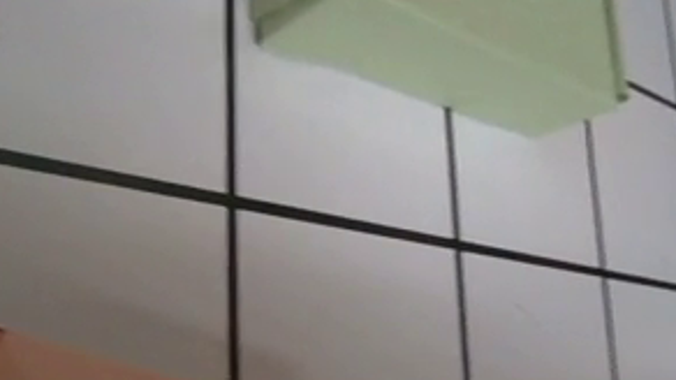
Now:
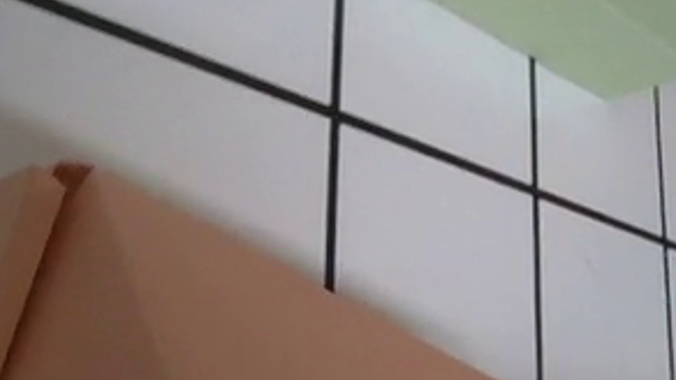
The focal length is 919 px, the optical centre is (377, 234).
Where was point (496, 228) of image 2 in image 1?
[416, 289]
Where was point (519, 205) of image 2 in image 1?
[440, 261]
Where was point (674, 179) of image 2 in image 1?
[612, 207]
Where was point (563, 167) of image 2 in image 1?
[487, 215]
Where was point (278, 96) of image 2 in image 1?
[169, 192]
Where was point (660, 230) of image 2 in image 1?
[598, 262]
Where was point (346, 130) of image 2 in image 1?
[244, 216]
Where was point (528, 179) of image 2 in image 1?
[450, 233]
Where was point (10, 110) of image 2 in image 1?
out of view
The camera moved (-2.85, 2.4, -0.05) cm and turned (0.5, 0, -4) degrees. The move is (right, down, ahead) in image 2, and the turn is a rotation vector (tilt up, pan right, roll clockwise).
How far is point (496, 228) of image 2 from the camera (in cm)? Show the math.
Match in image 1: (416, 289)
Lens distortion: small
Without the rotation = (416, 289) rotated by (-0.5, 0, 4) degrees = (412, 300)
Parallax in x = 412 - 496 = -84 px
Pixels from centre = 412 - 377 = 35 px
Depth = (focal length · move right - pixels from centre · move ahead) / parallax = (919 · (-2.85) - 35 · (-0.05)) / (-84) = (-2619.15 - (-1.75)) / (-84) = -2617.4 / (-84) = 31.2 cm
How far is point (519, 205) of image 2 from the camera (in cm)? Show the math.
Match in image 1: (440, 261)
Lens distortion: small
Without the rotation = (440, 261) rotated by (-0.5, 0, 4) degrees = (438, 273)
Parallax in x = 438 - 519 = -81 px
Pixels from centre = 438 - 377 = 61 px
Depth = (focal length · move right - pixels from centre · move ahead) / parallax = (919 · (-2.85) - 61 · (-0.05)) / (-81) = (-2619.15 - (-3.05)) / (-81) = -2616.1 / (-81) = 32.3 cm
